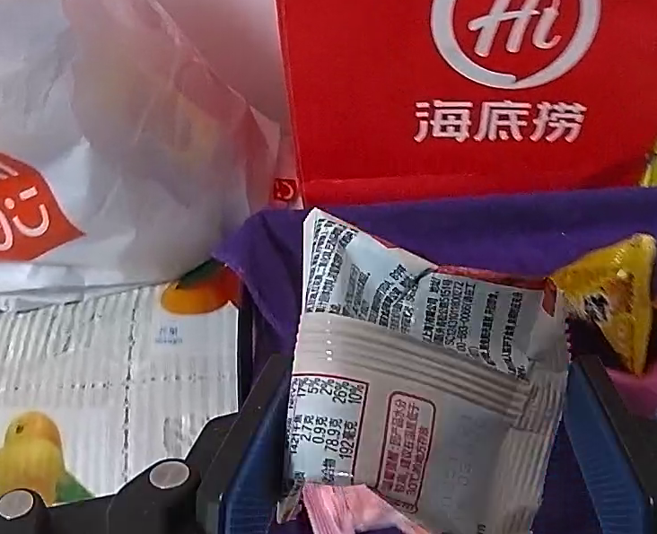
<question>Estimate the camera's range to the point at (x=105, y=319). Roughly is fine. Use a full sentence.</question>
<answer>Measured from the camera, the point at (x=105, y=319) is 33 cm away.</answer>
<question>Q: distance between the point at (x=581, y=275) and the point at (x=105, y=319)? Roughly is fine. Use a full sentence.</question>
<answer>The real-world distance between the point at (x=581, y=275) and the point at (x=105, y=319) is approximately 28 cm.</answer>
<question>how far is it the point at (x=263, y=96) to the point at (x=585, y=65)
Roughly is fine. Use a full sentence.</question>
<answer>The Euclidean distance from the point at (x=263, y=96) to the point at (x=585, y=65) measures 23 cm.</answer>
<question>what is distance of the point at (x=425, y=82) to the camera
Roughly is fine. Use a full sentence.</question>
<answer>Looking through the camera, the point at (x=425, y=82) is about 27 cm away.</answer>
